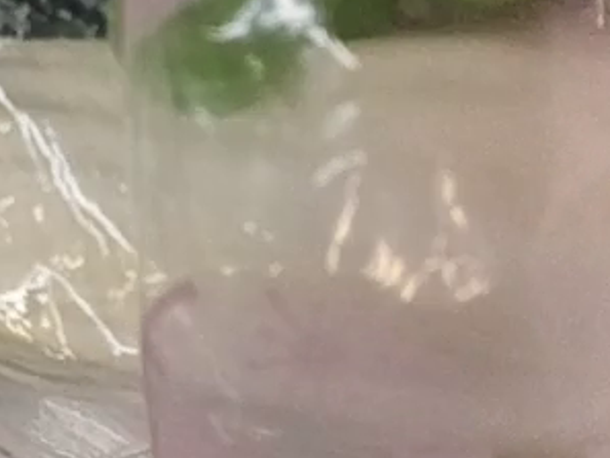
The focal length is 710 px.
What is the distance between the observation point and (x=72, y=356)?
122 mm

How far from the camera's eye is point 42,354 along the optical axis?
0.401 feet

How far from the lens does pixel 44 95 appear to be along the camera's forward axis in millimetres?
114

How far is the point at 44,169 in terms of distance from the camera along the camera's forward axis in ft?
0.38

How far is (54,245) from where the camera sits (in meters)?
0.12

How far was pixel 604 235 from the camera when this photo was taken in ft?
0.36
